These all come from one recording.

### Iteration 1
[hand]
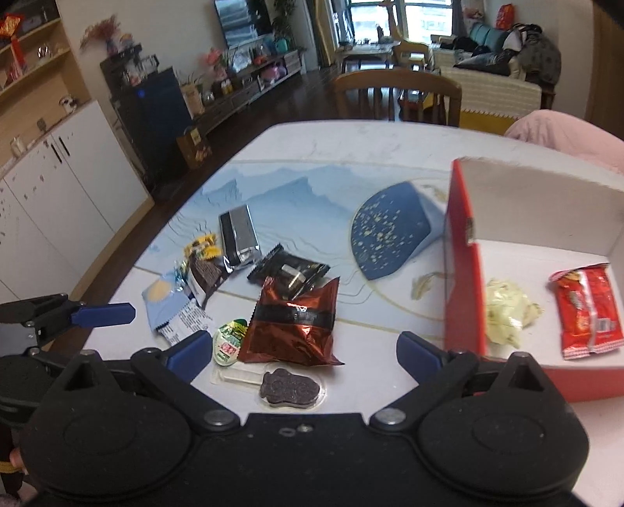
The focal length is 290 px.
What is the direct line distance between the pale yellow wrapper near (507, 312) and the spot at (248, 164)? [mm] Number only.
505


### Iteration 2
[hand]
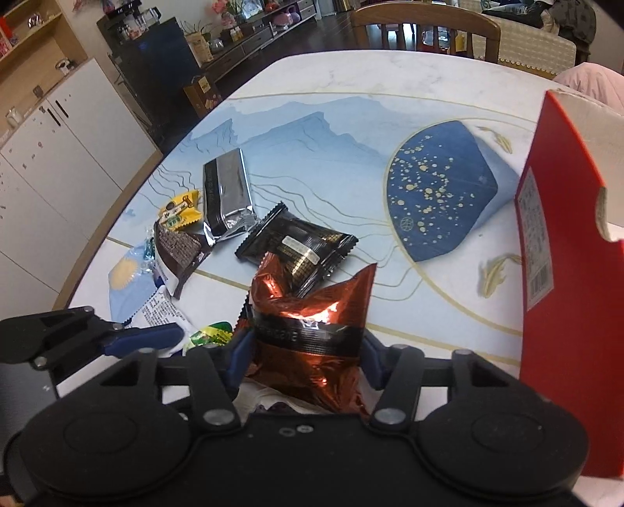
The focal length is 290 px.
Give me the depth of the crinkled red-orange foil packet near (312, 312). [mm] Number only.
125


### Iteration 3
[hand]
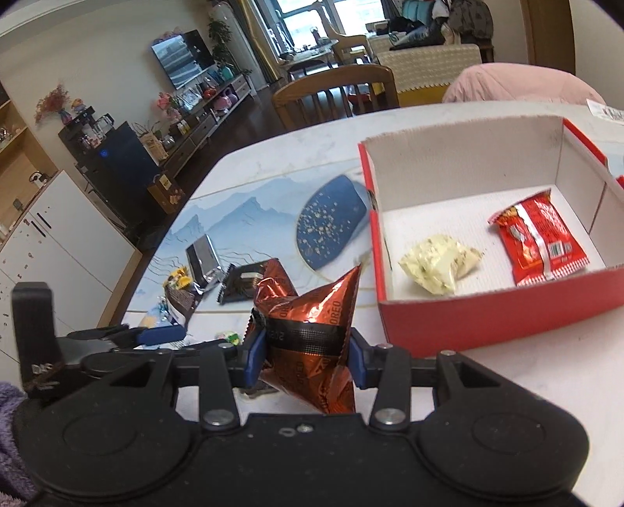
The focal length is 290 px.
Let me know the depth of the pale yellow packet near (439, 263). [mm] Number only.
242


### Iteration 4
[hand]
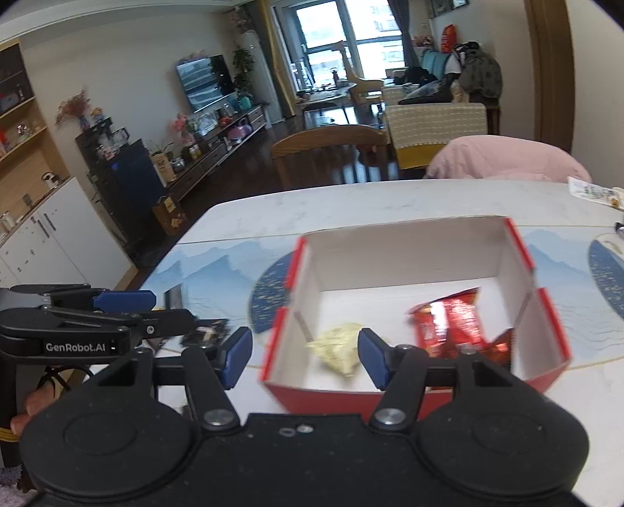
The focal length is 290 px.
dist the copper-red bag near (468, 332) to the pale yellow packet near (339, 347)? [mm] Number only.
151

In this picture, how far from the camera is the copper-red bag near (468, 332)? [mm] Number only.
291

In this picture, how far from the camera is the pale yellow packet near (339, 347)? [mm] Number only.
313

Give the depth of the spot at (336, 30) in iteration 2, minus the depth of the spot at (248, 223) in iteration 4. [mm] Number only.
1982


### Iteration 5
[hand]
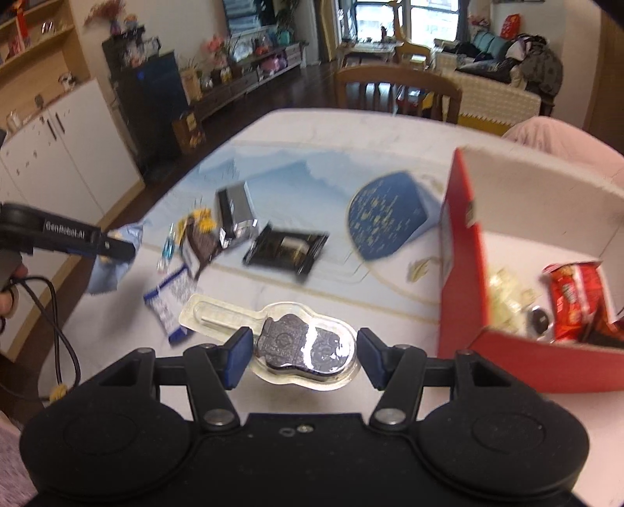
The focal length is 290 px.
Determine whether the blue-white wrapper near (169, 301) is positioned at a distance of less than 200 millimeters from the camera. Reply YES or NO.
NO

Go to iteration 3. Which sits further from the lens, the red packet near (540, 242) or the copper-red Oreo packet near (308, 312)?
red packet

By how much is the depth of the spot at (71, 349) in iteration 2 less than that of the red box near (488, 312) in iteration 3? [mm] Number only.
47

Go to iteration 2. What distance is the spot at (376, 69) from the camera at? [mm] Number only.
363

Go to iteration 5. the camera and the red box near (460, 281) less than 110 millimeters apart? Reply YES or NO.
NO

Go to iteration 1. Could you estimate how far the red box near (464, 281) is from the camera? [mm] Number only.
197

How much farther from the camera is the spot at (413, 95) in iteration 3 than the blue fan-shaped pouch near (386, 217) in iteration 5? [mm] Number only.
1231

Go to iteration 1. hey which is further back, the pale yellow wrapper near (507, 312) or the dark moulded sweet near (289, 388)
dark moulded sweet

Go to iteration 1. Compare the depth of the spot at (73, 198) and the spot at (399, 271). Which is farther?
spot at (73, 198)

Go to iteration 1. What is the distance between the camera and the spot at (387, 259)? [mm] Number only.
326

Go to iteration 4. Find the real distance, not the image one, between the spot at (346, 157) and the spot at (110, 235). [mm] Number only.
2242

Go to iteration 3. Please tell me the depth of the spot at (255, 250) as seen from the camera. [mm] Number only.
422

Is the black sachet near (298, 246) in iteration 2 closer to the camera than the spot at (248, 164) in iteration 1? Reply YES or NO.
YES

